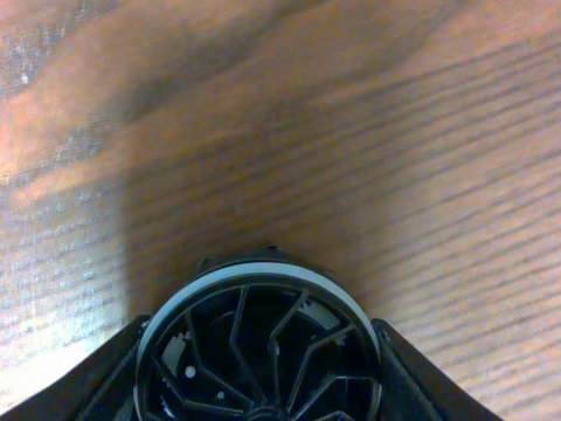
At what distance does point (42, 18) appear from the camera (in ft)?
0.267

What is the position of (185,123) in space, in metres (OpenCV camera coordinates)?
(-0.023, -0.021, 0.088)

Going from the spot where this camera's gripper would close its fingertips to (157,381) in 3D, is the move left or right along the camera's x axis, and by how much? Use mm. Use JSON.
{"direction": "left", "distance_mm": 19}

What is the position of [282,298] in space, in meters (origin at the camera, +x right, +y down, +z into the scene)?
(0.000, 0.018, 0.077)

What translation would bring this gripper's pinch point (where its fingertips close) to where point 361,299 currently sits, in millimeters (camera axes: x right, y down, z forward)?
(27, -11, 5)

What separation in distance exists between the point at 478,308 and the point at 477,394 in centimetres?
2.6

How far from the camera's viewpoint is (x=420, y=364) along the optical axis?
0.070 m

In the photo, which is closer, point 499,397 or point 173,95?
point 173,95

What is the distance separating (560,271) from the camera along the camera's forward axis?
0.337 feet

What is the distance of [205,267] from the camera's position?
0.091 metres

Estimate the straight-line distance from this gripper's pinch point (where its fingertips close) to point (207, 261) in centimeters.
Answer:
2.5

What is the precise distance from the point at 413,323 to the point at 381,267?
0.018m

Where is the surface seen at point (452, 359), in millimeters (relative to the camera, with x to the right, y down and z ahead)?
(46, 40, 105)

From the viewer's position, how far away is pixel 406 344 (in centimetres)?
7.8

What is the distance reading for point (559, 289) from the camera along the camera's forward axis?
0.104m

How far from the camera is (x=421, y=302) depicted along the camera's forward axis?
101 millimetres

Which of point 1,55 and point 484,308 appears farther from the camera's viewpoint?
point 484,308

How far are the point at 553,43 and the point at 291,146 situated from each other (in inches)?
2.61

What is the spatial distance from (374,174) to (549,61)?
49mm

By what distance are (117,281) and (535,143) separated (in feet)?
0.359

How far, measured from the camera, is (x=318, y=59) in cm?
8.8

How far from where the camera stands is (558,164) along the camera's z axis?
0.321ft

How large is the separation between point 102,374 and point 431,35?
10.0 cm
